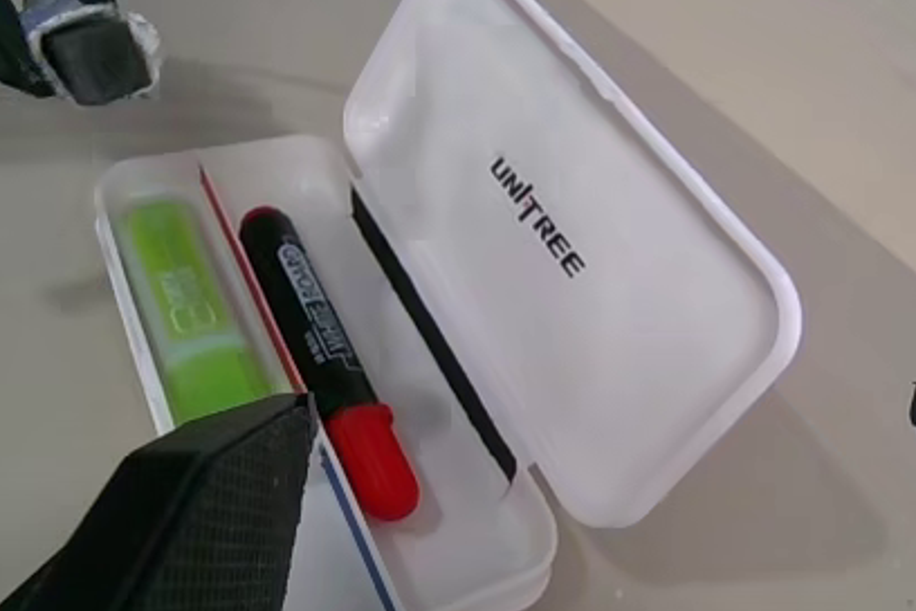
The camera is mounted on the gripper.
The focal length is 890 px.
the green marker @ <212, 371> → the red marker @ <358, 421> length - 4.7cm
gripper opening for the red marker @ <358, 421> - 1.7cm
